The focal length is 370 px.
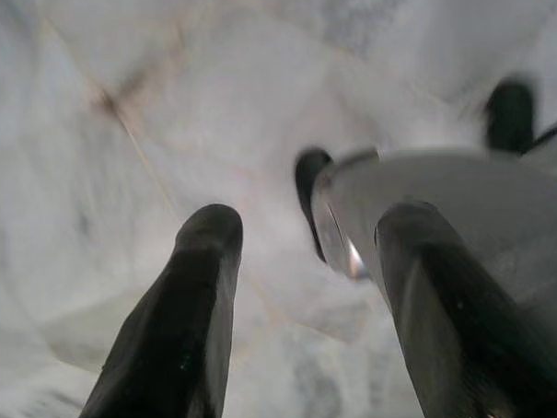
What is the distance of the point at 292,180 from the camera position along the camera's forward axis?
1.911ft

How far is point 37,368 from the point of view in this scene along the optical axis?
29.53 inches

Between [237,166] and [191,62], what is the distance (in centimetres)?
16.5

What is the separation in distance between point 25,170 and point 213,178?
305mm

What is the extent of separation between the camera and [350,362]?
2.291ft

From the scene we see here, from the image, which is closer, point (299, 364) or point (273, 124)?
point (273, 124)

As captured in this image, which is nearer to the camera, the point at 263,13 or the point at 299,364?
the point at 263,13

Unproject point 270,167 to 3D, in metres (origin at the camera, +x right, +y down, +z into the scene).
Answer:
(-0.013, -0.065, 0.578)

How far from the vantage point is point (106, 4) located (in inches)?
20.06

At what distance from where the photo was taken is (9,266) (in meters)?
0.653

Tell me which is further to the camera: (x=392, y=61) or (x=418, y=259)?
(x=392, y=61)

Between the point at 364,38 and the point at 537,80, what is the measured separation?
0.877ft

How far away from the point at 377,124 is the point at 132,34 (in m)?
0.381

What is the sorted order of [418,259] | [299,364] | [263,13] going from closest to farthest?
[418,259] < [263,13] < [299,364]

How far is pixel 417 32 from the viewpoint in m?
0.523

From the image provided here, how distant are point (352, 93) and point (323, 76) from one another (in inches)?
1.94

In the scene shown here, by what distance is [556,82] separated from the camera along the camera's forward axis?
54.5 centimetres

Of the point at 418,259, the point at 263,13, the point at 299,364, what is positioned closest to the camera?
the point at 418,259

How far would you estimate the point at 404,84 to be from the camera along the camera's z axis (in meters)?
0.546

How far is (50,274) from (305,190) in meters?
0.480

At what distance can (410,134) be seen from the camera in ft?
1.873

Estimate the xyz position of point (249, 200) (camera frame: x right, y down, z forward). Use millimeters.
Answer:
(-46, -14, 594)

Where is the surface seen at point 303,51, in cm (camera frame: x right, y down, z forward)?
(3.6, -22.8, 53.2)
